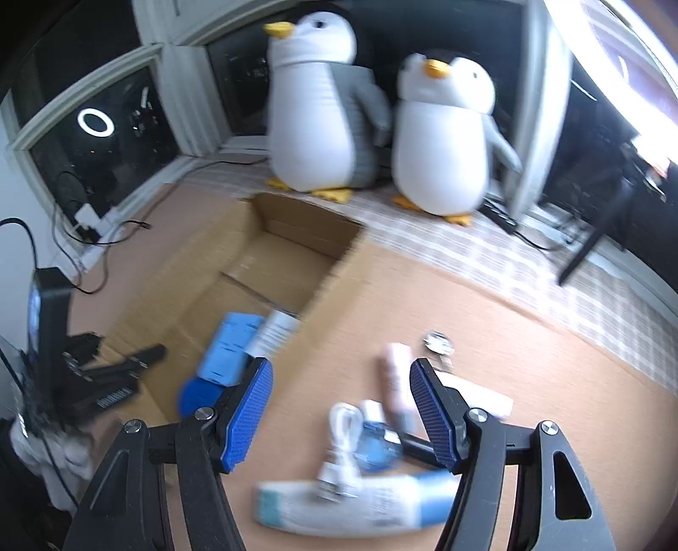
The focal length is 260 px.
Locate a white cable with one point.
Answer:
(343,441)

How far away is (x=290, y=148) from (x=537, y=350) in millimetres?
377

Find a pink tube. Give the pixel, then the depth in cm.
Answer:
[396, 377], 18.8 cm

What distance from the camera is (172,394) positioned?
0.205m

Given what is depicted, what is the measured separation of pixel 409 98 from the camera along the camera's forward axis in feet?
0.734

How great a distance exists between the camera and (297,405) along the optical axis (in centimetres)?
20.0

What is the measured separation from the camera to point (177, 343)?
0.239 m

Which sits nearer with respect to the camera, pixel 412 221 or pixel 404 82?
pixel 404 82

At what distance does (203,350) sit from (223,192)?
0.319 meters

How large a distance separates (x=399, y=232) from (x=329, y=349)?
16.6 cm

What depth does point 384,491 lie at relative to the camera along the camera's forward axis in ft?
0.436

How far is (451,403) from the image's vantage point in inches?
3.12

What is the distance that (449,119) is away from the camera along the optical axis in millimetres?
209

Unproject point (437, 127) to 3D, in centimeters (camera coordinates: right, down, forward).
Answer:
(10.1, -17.5, 22.0)

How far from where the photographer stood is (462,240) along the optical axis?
0.289 metres

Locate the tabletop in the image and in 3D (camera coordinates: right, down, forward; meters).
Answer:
(509,339), at (0.159, 0.043, 0.208)

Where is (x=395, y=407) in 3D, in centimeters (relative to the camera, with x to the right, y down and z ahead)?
(4.1, 8.3, 17.8)

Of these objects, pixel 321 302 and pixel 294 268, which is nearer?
pixel 321 302

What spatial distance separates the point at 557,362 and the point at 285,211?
1.084 feet

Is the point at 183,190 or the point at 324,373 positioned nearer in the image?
the point at 324,373
